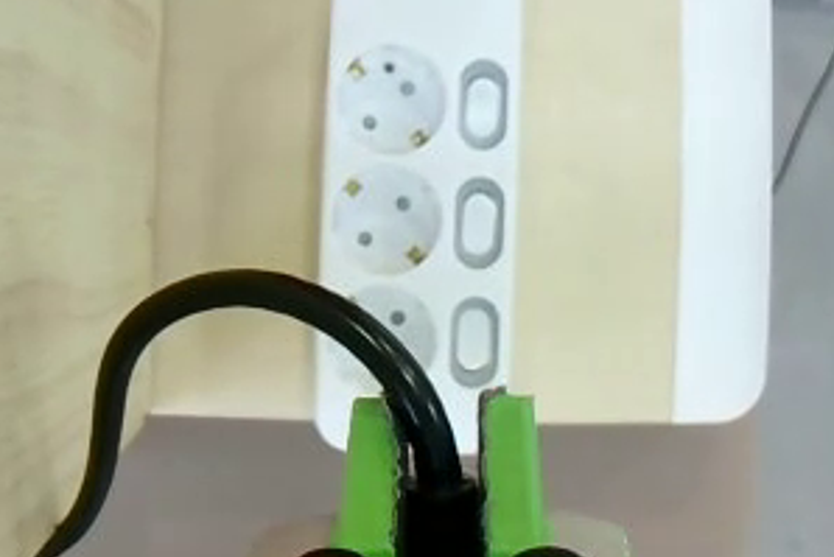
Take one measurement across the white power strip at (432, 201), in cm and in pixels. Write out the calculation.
Physical size ≈ 6.7 cm
Edges: (323, 199), (517, 204)
Apparent size = √((517 - 323)² + (204 - 199)²) = 194 px
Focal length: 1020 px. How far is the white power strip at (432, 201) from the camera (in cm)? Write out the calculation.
Depth = focal length × physical size / apparent size = 1020 × 6.7 / 194 = 35.2 cm
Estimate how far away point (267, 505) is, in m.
0.435
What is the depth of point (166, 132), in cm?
38.3
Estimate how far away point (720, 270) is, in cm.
39.9
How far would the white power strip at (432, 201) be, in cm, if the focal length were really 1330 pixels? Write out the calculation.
Depth = focal length × physical size / apparent size = 1330 × 6.7 / 194 = 45.9 cm
